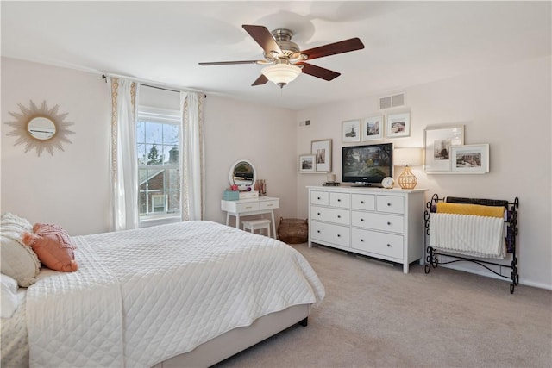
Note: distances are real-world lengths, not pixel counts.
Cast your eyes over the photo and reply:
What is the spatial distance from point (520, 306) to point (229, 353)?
2.71 metres

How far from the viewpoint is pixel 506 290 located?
3.00 meters

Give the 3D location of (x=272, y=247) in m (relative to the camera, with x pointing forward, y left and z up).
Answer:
(2.20, 0.03, -0.49)

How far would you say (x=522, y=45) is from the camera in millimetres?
2682

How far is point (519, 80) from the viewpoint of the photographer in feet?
10.3

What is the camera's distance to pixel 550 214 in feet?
9.86

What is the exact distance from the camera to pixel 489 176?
336cm

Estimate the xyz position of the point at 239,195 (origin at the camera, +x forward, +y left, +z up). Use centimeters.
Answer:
(448, 58, -18)

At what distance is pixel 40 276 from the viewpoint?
1.58 metres

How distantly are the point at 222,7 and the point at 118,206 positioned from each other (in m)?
2.69

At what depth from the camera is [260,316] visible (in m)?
1.95

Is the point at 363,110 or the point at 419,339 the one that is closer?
the point at 419,339

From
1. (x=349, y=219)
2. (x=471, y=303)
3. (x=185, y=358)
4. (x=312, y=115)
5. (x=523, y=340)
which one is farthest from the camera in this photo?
(x=312, y=115)

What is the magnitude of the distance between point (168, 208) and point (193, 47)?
238cm

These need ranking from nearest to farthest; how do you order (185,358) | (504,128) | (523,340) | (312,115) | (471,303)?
(185,358) → (523,340) → (471,303) → (504,128) → (312,115)

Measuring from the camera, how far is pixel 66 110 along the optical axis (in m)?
3.27

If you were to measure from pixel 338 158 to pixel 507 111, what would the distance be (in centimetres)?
233

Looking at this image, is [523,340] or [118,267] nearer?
[118,267]

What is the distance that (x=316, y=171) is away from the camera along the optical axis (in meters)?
5.28

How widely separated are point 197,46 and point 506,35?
2780mm

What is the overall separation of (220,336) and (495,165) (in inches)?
138

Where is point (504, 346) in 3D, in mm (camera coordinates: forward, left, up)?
(2049, -1656, -1179)

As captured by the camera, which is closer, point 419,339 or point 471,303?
point 419,339
